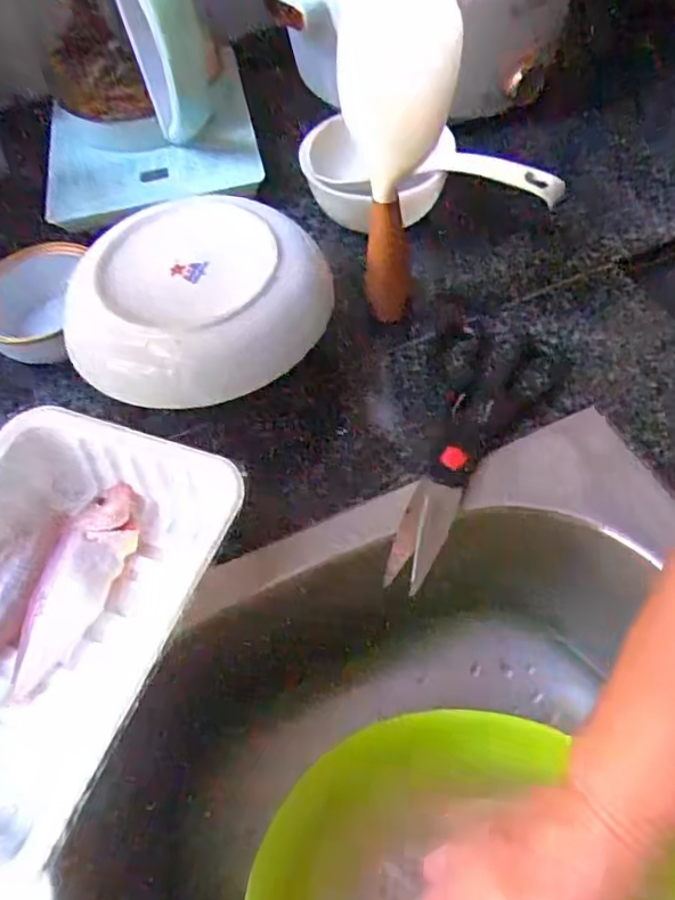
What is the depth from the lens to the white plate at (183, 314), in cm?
41.9
